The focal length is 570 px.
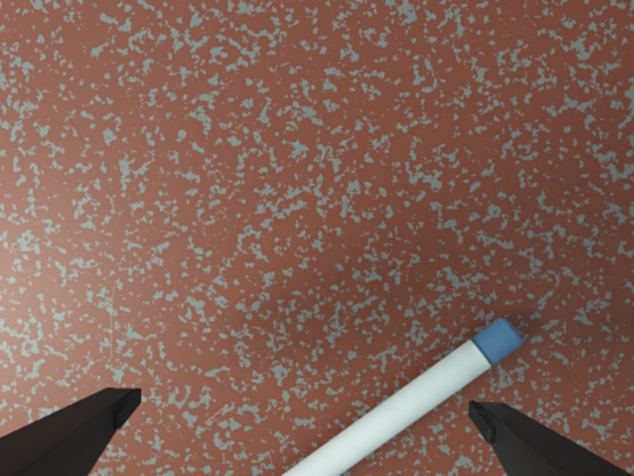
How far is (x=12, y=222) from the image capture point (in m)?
0.17

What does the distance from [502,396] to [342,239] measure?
0.229ft

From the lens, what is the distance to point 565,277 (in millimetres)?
175

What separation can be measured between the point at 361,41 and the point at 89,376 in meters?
0.13

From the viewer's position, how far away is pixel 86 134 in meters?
0.17

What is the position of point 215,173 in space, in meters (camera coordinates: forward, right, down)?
(0.173, -0.031, -0.020)

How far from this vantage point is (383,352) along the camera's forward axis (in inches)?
6.98

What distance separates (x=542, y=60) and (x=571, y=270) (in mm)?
64

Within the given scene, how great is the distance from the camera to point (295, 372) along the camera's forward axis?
178mm

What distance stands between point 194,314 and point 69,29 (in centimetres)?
9.4

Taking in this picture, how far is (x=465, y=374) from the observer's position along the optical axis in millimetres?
168

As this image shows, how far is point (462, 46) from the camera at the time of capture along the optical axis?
0.17 m

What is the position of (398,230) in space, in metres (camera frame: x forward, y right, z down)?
(0.174, 0.025, -0.002)

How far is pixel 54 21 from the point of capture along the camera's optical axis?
6.67 inches

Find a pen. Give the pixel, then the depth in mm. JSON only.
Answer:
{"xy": [411, 402], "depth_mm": 169}
